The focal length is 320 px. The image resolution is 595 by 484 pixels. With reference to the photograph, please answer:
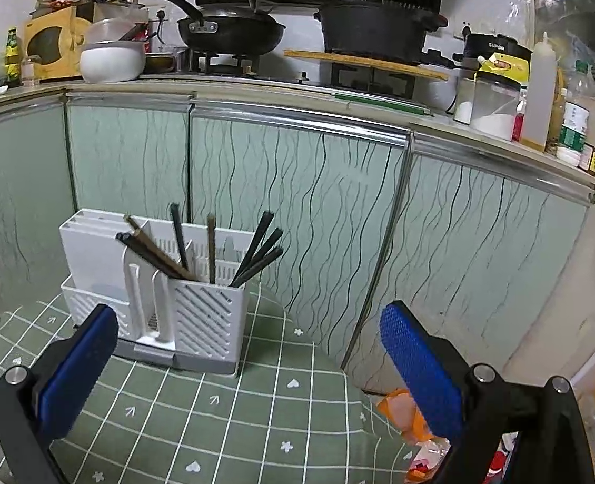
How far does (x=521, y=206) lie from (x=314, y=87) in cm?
48.4

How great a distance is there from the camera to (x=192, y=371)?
0.396 metres

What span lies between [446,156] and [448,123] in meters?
0.080

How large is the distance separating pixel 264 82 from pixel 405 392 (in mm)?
736

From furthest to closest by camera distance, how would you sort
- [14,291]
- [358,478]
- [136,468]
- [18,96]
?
[14,291], [18,96], [358,478], [136,468]

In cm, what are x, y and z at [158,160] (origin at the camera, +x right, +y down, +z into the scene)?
(-32.5, -19.0, 69.4)

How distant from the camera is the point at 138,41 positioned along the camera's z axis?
641mm

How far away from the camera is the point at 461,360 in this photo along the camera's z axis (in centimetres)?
8.2

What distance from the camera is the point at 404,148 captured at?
0.541 m

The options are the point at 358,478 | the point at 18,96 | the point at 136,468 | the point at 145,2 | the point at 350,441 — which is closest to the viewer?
the point at 136,468

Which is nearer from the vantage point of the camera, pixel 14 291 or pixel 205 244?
pixel 205 244

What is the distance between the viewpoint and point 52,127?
2.223ft

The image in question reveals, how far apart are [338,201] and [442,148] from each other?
224 mm

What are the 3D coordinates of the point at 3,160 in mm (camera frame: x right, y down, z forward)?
(-738, -197, 549)

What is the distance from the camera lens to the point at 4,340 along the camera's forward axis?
32.5cm

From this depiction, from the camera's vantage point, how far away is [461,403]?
0.067m

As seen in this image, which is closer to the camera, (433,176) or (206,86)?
(433,176)

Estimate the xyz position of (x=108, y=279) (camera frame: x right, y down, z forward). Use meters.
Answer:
(-0.227, 0.049, 0.343)

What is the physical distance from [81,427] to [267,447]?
0.737 ft

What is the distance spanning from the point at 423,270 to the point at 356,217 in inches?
6.97

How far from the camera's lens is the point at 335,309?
74.2 centimetres

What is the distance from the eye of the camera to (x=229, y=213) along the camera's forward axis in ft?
2.313

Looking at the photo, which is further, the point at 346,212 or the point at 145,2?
the point at 145,2
